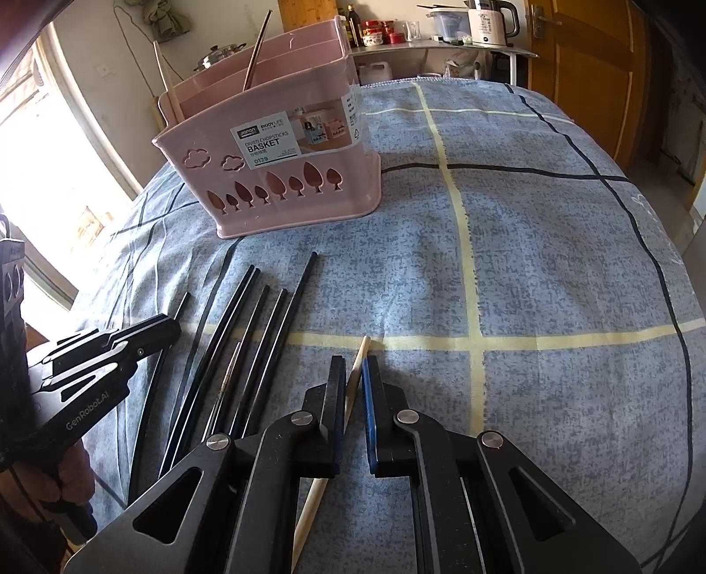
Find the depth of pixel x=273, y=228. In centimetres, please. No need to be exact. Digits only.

21

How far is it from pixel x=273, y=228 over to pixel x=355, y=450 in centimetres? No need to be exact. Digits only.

17

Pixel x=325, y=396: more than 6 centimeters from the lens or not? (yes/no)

yes

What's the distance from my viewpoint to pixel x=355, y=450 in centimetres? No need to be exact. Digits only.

11

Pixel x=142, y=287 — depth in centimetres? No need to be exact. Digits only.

21

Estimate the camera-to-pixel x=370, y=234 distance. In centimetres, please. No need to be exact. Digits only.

17

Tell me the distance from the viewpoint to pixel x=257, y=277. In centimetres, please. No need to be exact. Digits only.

18

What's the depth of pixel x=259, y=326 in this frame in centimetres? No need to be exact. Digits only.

16

